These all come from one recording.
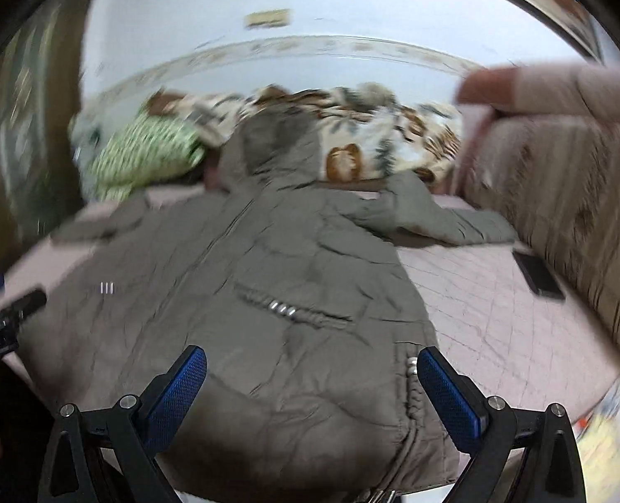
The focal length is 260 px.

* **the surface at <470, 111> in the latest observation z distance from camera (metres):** 0.661
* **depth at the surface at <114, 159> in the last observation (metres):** 0.671
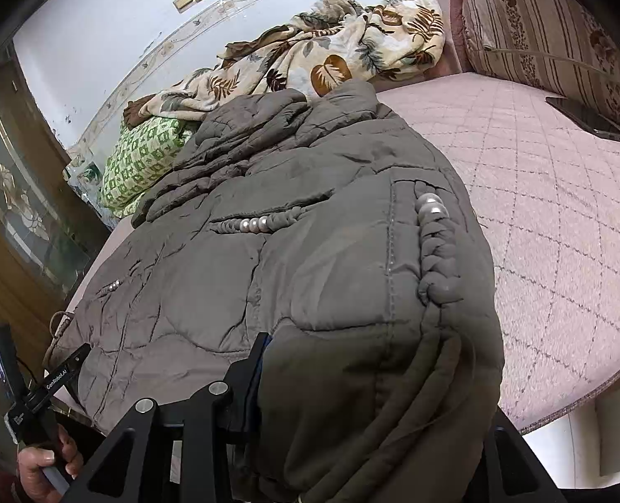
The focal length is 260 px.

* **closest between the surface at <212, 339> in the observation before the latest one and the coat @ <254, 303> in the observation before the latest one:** surface at <212, 339> in the observation before the latest one
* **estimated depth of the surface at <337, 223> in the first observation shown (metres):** 0.423
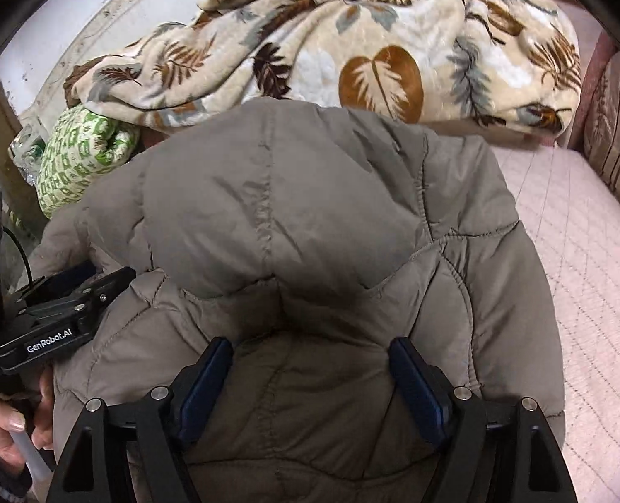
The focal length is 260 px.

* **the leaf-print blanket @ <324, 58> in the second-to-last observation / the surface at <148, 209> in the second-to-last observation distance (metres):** 0.558
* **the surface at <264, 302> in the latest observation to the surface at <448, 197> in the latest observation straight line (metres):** 0.098
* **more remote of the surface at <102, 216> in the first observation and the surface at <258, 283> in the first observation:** surface at <102, 216> in the first observation
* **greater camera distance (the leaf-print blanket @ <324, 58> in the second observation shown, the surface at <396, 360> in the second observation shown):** leaf-print blanket @ <324, 58> in the second observation shown
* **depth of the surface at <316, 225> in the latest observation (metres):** 0.097
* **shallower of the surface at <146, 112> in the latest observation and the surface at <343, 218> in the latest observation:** surface at <343, 218> in the latest observation
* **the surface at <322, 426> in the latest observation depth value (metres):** 0.082
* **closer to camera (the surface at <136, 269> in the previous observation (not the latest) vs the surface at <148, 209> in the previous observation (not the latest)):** surface at <136, 269> in the previous observation (not the latest)
